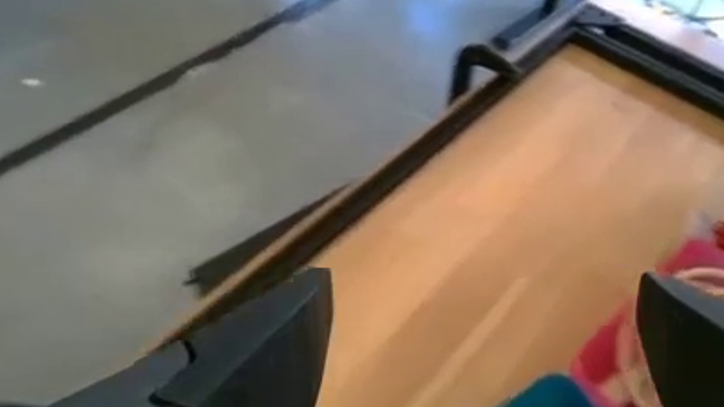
Measured from the camera, the point at [665, 199] is 58.9 cm away.
The point at [460, 167] appears at a camera distance of 60.8 cm.
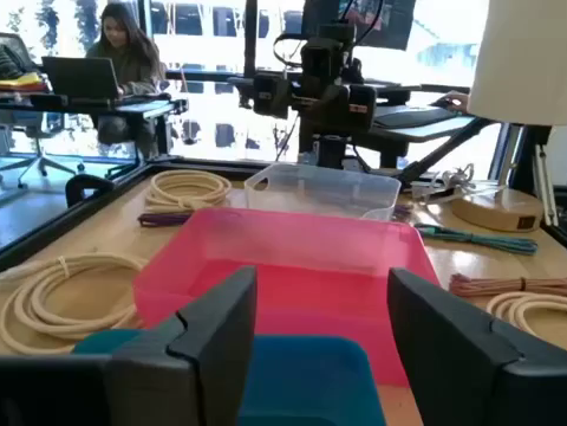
Measured from the camera, the point at [174, 20] is 322.4 cm away.
The point at [19, 165] appears at a camera distance of 306.5 cm.
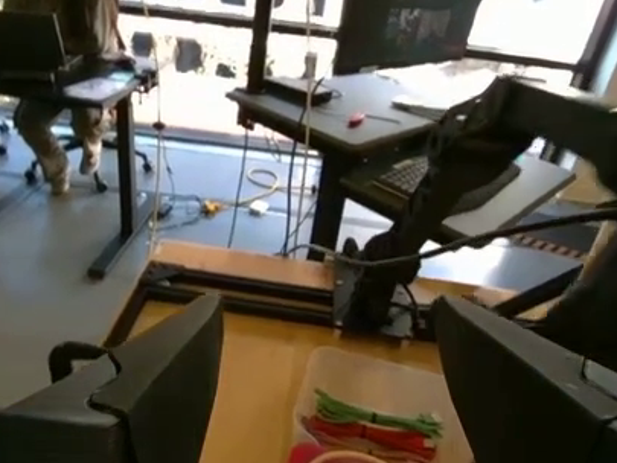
Measured from the camera, the point at [363, 58] is 114.0 cm away.
The point at [89, 218] appears at a camera distance of 250.5 cm.
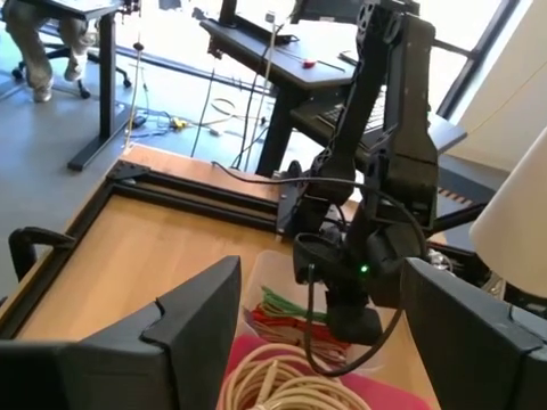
Measured from the camera, the point at [476, 44] is 310.5 cm away.
The point at [63, 329] appears at a camera distance of 45.8 cm.
